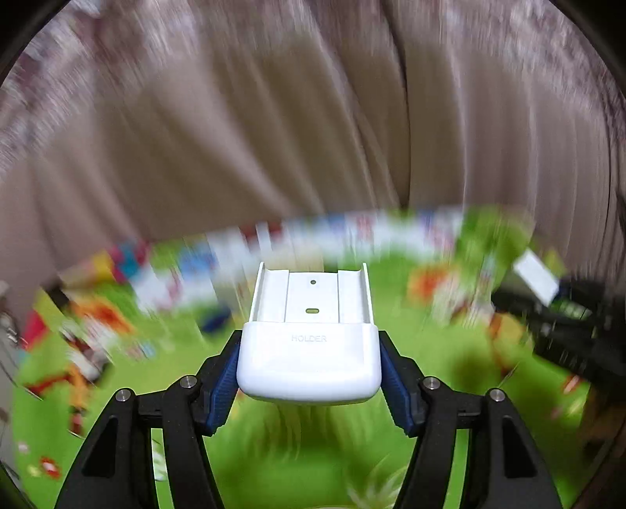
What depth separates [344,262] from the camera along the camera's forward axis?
49.2cm

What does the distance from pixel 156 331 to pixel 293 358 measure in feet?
1.216

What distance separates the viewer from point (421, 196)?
1.705ft

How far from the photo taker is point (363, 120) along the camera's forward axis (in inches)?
16.80

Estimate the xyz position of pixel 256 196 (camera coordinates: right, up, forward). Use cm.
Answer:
(-11.0, 15.7, 48.8)

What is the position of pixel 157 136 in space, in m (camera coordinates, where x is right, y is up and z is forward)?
(-0.297, 0.264, 0.352)

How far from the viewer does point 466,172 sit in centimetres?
46.2

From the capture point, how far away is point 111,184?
16.00 inches

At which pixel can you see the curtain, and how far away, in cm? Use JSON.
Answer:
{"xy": [313, 118], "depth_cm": 40.3}

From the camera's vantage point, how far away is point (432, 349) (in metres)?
0.251

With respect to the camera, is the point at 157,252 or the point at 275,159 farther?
the point at 157,252

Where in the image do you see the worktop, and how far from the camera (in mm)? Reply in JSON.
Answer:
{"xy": [274, 450], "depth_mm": 168}

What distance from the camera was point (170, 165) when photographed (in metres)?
0.398

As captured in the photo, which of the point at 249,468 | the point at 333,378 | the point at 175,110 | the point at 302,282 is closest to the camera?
the point at 333,378

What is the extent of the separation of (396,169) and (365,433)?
514mm

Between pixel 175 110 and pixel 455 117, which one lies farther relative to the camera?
pixel 455 117

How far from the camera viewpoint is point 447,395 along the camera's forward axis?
0.214 ft

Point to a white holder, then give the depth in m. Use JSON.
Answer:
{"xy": [309, 325], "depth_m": 0.102}

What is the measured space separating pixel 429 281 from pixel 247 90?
49.0cm

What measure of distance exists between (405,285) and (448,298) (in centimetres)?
8.1
